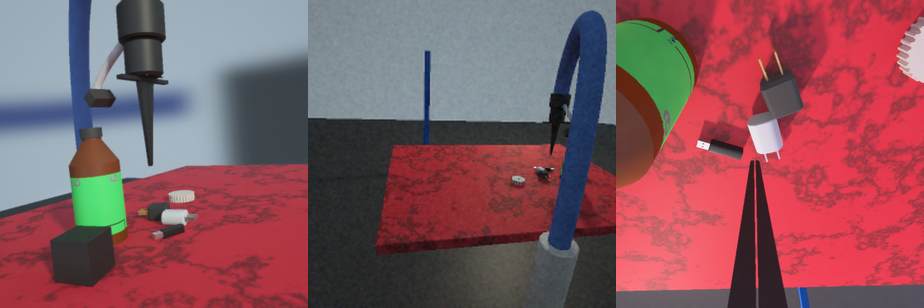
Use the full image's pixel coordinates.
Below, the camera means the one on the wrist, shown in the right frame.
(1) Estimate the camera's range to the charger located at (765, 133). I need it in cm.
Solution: Roughly 20.4 cm
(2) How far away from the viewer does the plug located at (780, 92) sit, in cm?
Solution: Roughly 17.8 cm
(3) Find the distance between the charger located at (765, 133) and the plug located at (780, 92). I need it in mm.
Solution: Roughly 42 mm
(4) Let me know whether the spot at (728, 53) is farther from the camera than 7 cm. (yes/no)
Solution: Yes
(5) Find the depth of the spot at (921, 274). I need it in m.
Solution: Roughly 0.429 m
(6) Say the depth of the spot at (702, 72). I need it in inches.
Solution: Roughly 7.4 in
